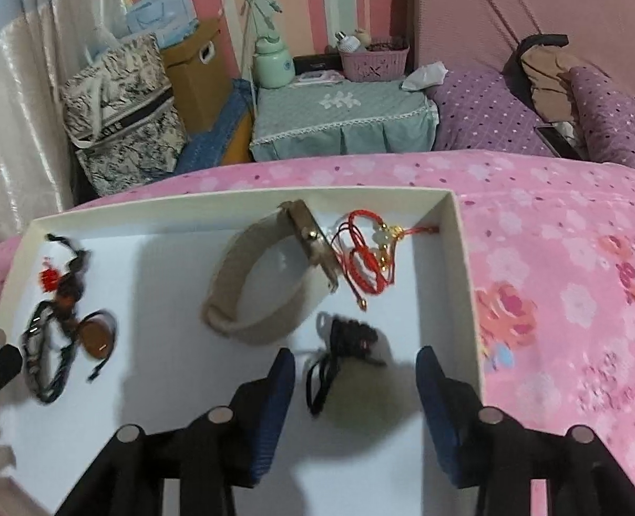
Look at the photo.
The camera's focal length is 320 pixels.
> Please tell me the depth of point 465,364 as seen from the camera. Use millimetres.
121 mm.
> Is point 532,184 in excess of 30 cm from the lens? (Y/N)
N.
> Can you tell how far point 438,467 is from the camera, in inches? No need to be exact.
5 in.
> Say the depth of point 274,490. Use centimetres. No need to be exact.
12 cm.
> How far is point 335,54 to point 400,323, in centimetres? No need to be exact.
95 cm.
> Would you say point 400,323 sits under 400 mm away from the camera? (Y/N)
Y.
